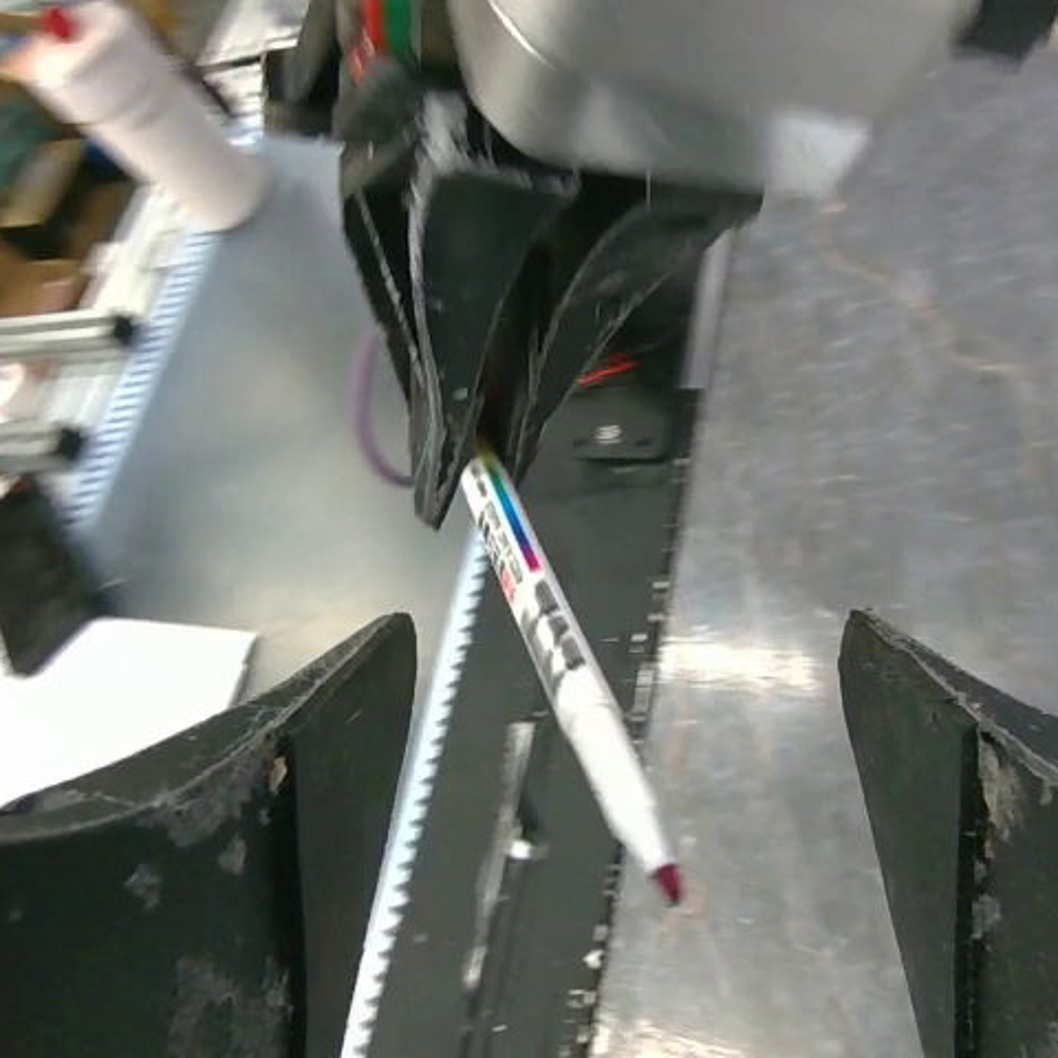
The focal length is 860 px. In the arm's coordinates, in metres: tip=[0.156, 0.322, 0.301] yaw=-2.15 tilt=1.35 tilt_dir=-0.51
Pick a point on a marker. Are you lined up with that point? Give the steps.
Marker: at (583, 699)
Where the gripper would land if it went straight down: (812, 830)
Error right in the image ~ -0.005 m
Error up in the image ~ -0.012 m (as if seen from straight overhead; perspective puts the point's pixel above the landing spot)
Image right, in the arm's axes = (cos(yaw), sin(yaw)) = (cos(-2.15), sin(-2.15)) = (-0.547, -0.837)
Image up, in the arm's axes = (-sin(yaw), cos(yaw)) = (0.837, -0.547)
Move = error right * image right + error up * image up = -0.005 * (-0.547, -0.837) + (-0.012) * (0.837, -0.547) = (-0.007, 0.011) m
Target = tip + move = (0.156, 0.322) + (-0.007, 0.011) = (0.149, 0.333) m
Length of the move = sqrt((-0.007)**2 + 0.011**2) = 0.013 m
Lined up (within 0.02 m)? 0.013 < 0.02, so yes
